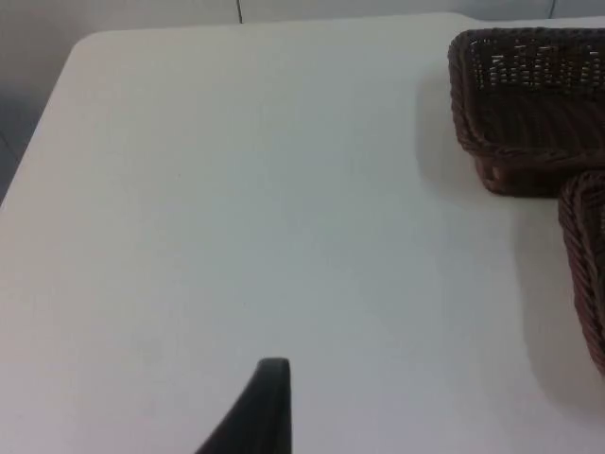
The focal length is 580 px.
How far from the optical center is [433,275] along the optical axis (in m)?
0.485

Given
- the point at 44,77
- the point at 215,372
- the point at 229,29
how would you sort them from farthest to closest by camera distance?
1. the point at 44,77
2. the point at 229,29
3. the point at 215,372

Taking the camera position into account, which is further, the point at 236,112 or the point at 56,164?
the point at 236,112

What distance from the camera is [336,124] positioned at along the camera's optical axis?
617 mm

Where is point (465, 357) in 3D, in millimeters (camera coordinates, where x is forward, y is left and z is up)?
(436, -119, -90)

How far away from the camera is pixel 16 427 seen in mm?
422

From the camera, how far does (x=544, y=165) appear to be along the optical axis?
1.538 feet

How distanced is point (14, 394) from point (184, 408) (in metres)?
0.131

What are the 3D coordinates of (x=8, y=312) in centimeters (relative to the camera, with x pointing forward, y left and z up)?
(48.6, 24.8, -6.2)

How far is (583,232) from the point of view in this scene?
425 millimetres

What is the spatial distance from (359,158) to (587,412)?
302 mm

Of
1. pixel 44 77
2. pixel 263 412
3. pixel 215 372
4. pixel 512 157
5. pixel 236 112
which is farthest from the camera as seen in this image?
pixel 44 77

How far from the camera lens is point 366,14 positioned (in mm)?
748

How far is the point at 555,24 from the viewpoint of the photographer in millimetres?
720

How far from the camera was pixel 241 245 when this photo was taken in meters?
0.517

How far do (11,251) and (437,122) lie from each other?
0.432 meters

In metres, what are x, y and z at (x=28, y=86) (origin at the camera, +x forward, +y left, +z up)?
(0.817, 0.387, 0.211)

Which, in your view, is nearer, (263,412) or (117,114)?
(263,412)

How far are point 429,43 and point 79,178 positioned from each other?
0.432 metres

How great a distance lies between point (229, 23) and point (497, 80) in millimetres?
350

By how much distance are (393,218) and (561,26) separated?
0.383 metres

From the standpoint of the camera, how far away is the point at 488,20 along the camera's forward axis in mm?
753

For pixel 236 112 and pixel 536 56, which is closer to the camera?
pixel 536 56
